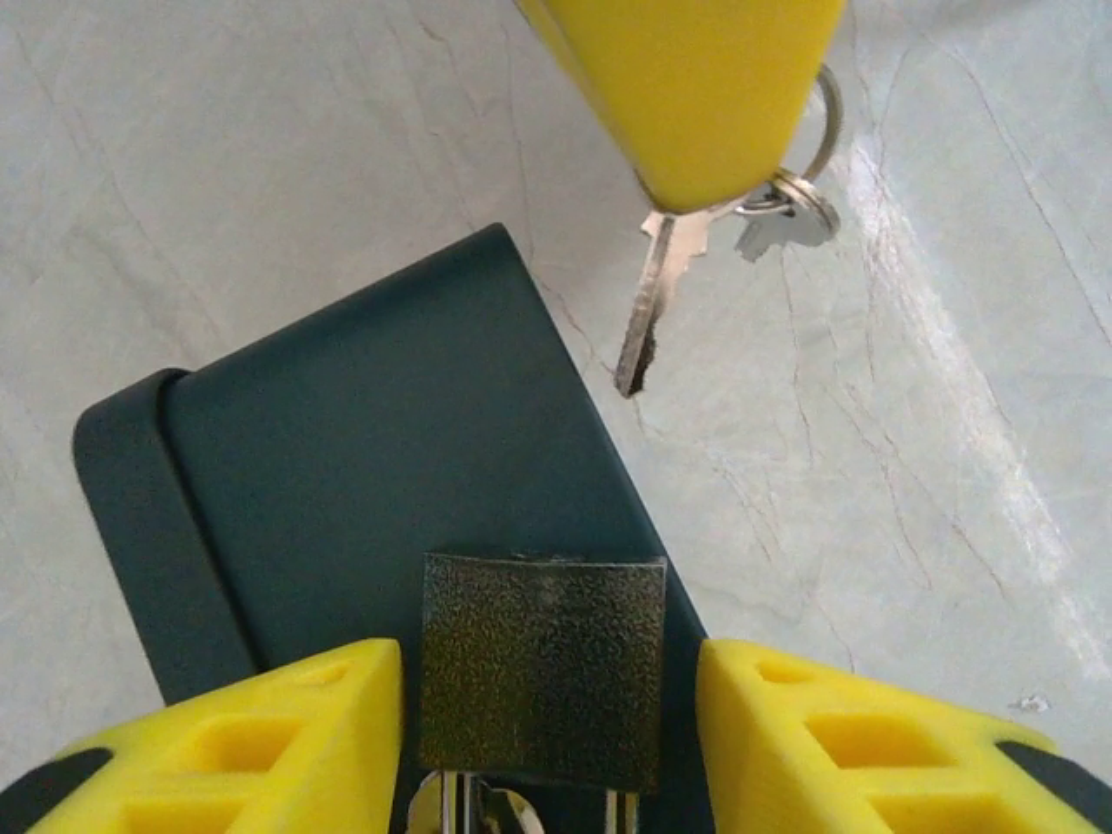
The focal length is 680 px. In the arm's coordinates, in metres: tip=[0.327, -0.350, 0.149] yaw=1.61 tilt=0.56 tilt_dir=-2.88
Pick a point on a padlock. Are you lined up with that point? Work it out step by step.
Padlock: at (542, 668)
Going straight down, the gripper lands at: (551, 677)
Offset right in the picture ~ -0.001 m
Offset up in the picture ~ 0.003 m
Picture right, in the arm's axes = (cos(yaw), sin(yaw)) = (cos(1.61), sin(1.61)) = (-0.039, 0.999)
Picture up, in the arm's axes = (-sin(yaw), cos(yaw)) = (-0.999, -0.039)
Move = offset right * picture right + offset up * picture up = -0.001 * (-0.039, 0.999) + 0.003 * (-0.999, -0.039) = (-0.003, -0.001) m
Goal = tip + move = (0.327, -0.350) + (-0.003, -0.001) = (0.324, -0.351) m
Length of the move = sqrt((-0.003)**2 + (-0.001)**2) = 0.003 m
Lined up (within 0.02 m)? 0.003 < 0.02, so yes
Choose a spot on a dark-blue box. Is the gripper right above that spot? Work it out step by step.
Dark-blue box: at (332, 452)
Going straight down, the gripper lands at: (551, 677)
Offset right in the picture ~ -0.036 m
Offset up in the picture ~ 0.031 m
Picture right, in the arm's axes = (cos(yaw), sin(yaw)) = (cos(1.61), sin(1.61)) = (-0.039, 0.999)
Picture up, in the arm's axes = (-sin(yaw), cos(yaw)) = (-0.999, -0.039)
Move = offset right * picture right + offset up * picture up = -0.036 * (-0.039, 0.999) + 0.031 * (-0.999, -0.039) = (-0.030, -0.037) m
Goal = tip + move = (0.327, -0.350) + (-0.030, -0.037) = (0.297, -0.387) m
Length of the move = sqrt((-0.030)**2 + (-0.037)**2) = 0.048 m
Lined up (within 0.02 m)? 0.048 >= 0.02, so no
